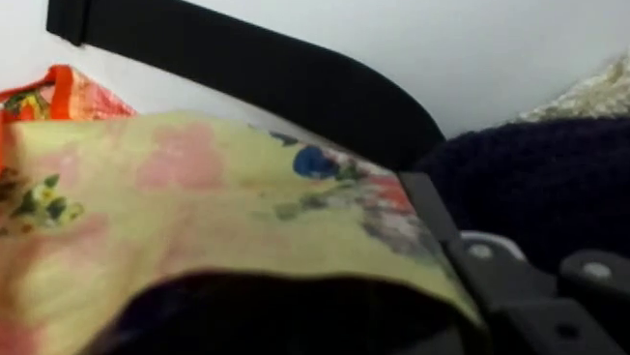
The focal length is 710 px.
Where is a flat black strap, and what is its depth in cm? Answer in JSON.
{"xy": [242, 46], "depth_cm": 33.2}
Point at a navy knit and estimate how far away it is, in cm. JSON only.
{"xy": [571, 199], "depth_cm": 23.3}
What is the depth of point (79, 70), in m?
0.36
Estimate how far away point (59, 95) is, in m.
0.36
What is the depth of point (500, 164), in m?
0.25
